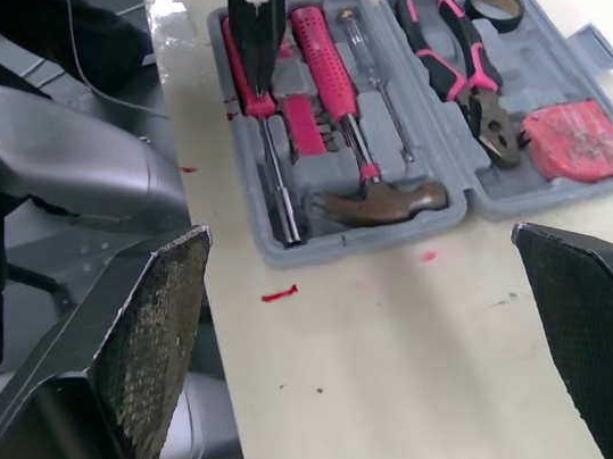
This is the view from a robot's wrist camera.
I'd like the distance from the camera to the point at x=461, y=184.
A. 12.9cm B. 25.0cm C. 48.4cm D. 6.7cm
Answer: B. 25.0cm
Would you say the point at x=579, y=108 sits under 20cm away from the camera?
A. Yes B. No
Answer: B. No
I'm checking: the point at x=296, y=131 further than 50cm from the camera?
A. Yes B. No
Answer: B. No
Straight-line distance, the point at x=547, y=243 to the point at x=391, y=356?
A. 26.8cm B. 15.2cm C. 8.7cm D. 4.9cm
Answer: B. 15.2cm
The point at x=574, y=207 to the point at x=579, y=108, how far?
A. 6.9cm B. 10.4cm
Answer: A. 6.9cm
